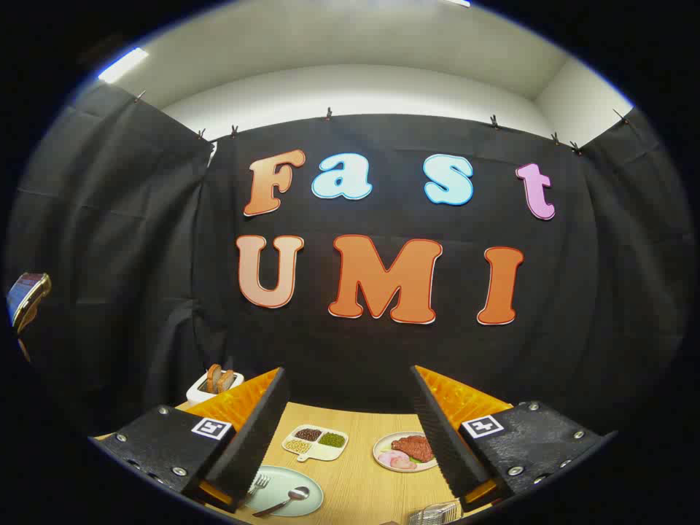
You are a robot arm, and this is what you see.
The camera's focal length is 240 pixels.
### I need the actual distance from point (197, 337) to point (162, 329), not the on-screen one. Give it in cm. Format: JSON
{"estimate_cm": 18.2}

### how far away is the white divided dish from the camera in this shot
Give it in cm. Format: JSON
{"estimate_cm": 46.4}

